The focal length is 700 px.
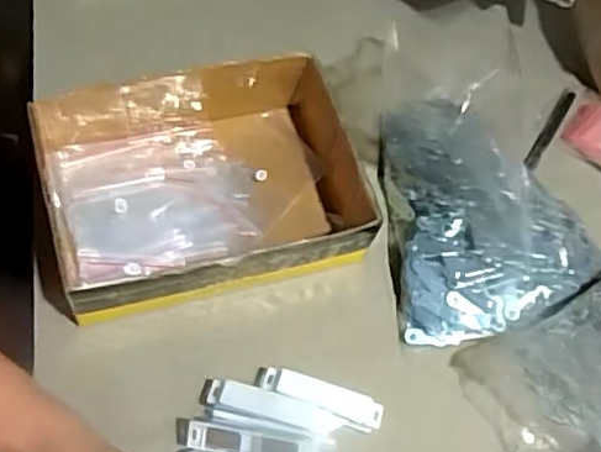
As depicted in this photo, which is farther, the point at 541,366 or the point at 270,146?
the point at 270,146

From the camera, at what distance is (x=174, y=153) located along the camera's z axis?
2.021 feet

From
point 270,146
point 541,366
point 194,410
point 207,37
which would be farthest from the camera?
point 207,37

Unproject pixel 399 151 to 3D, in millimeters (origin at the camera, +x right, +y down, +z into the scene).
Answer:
(86, -65, 643)

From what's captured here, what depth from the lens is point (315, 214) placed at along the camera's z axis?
61.9 centimetres

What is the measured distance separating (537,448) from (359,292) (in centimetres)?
18.5

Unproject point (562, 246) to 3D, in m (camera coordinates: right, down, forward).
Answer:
(0.222, 0.019, 0.627)

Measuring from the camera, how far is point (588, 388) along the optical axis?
57.6cm

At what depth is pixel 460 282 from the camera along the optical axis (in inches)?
22.99

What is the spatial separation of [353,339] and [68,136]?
0.302 m

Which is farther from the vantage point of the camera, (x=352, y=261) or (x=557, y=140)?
(x=557, y=140)

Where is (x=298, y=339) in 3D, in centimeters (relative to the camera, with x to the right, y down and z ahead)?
(-0.3, 9.4, 57.7)

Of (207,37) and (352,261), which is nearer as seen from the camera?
(352,261)

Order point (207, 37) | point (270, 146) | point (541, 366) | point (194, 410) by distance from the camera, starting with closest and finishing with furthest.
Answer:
point (194, 410) → point (541, 366) → point (270, 146) → point (207, 37)

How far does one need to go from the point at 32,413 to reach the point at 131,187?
0.255 meters

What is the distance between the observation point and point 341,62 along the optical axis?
0.713 m

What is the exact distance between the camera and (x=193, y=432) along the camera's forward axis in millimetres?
502

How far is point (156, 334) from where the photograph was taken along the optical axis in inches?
21.87

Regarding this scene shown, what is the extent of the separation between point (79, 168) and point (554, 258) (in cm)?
41.4

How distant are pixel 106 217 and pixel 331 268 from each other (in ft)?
0.641

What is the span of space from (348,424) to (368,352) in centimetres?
6.8

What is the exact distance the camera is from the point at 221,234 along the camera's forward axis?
593mm

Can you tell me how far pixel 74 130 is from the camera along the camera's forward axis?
1.987 ft
